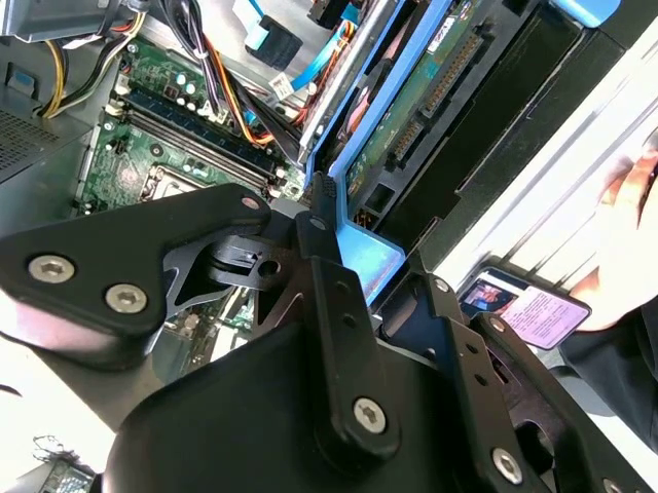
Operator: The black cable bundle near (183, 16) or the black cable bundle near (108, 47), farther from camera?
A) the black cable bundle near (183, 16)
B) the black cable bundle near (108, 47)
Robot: B) the black cable bundle near (108, 47)
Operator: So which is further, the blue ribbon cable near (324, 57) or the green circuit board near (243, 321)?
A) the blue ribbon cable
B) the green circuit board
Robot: B) the green circuit board
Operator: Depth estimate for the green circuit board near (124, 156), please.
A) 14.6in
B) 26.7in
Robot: A) 14.6in
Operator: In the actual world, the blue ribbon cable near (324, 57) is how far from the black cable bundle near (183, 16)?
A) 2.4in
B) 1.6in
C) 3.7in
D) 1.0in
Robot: C) 3.7in
